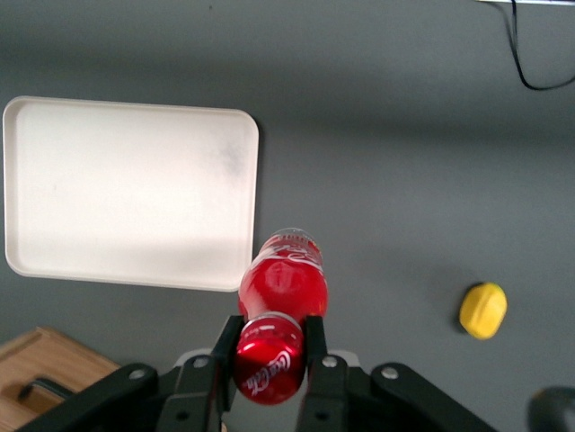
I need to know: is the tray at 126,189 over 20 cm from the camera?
yes

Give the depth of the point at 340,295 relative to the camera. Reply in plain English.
Maybe 53.4 cm.

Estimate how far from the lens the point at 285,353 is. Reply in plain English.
11.8 cm from the camera.

